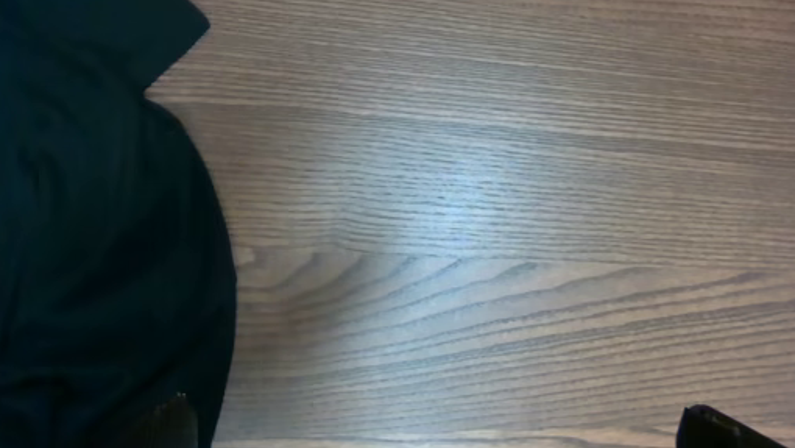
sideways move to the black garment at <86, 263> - 20.2 centimeters left
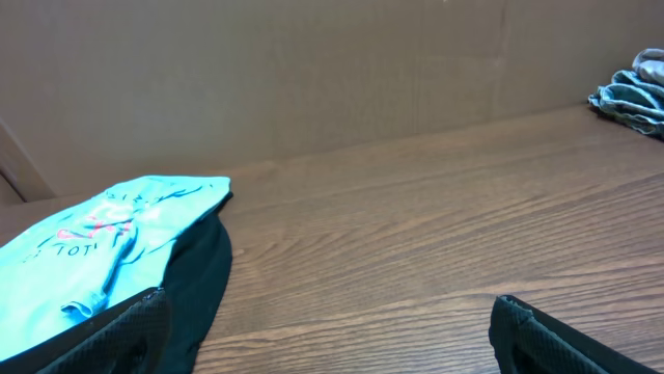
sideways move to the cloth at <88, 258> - 28.2 centimeters left
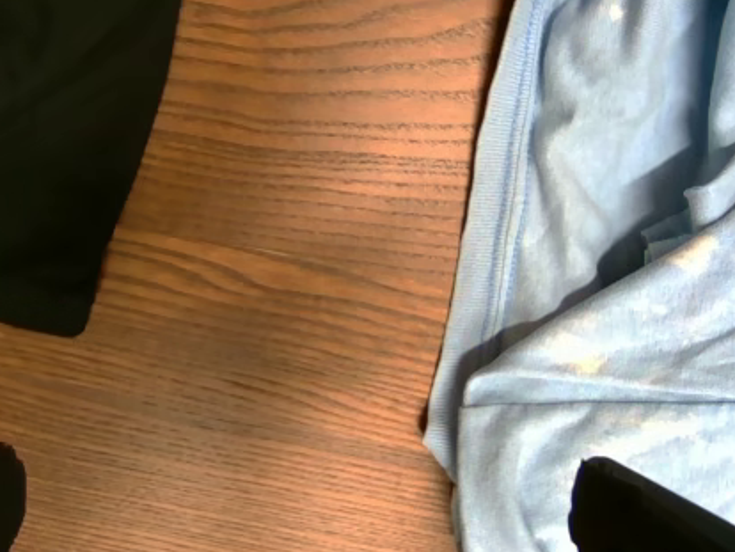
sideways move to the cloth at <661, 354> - 13.1 centimeters right
